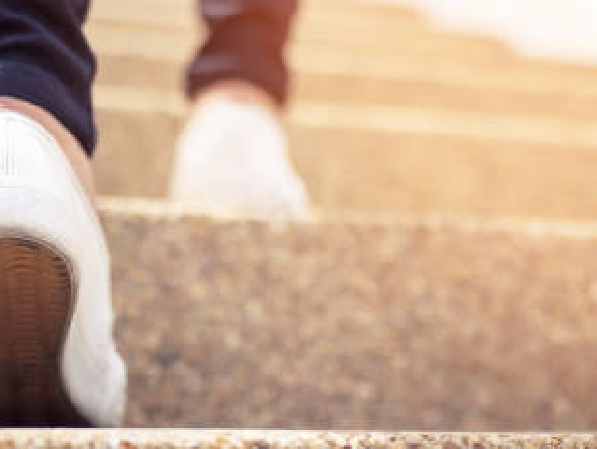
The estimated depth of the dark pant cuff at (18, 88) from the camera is 0.669 metres.
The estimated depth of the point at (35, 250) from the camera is 0.581 metres.
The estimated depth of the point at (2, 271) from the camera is 0.584 metres.
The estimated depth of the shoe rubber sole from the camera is 0.613 metres.
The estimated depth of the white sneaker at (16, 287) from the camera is 0.590 metres.
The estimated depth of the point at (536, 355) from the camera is 0.906 metres.
